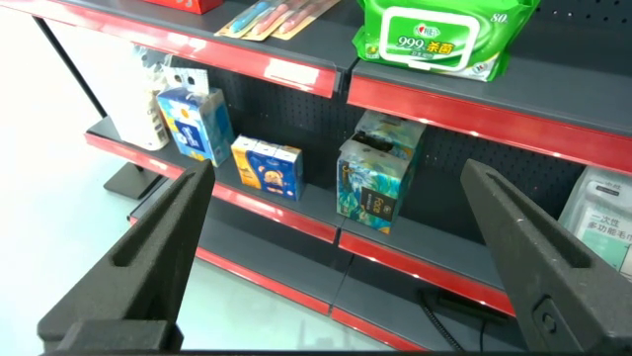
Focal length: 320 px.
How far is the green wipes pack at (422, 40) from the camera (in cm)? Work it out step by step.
Actual span ≈ 21.1 cm
Edge pixels: (354, 40), (512, 40)
Apparent span = 512 - 354 = 158 px
Depth = focal length * actual span / apparent span = 320 * 21.1 / 158 = 42.7 cm
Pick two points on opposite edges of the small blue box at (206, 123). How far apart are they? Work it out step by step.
Actual span ≈ 15.3 cm
Edge pixels: (172, 133), (228, 118)
Apparent span = sqrt((228 - 172)^2 + (133 - 118)^2) = 58 px
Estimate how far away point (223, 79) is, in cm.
95.2
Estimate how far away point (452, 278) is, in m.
0.663
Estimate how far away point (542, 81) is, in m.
0.419
